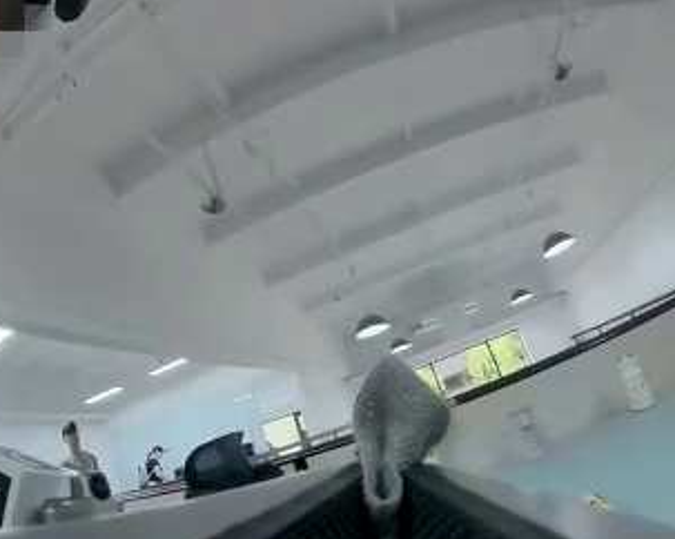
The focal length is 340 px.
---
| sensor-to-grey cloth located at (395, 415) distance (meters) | 0.10 |
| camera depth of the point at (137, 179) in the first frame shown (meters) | 2.80 |
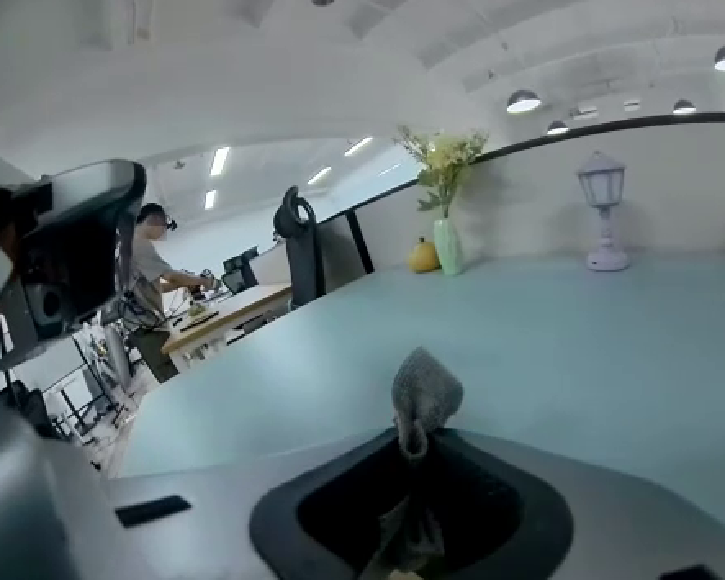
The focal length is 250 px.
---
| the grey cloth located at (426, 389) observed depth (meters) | 0.10 |
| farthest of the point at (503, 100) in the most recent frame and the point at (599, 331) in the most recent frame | point at (503, 100) in the most recent frame |
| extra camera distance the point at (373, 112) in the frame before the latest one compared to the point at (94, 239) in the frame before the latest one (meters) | 0.54 |
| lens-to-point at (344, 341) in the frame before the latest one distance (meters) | 7.04 |
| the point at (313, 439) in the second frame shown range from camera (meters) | 0.21 |
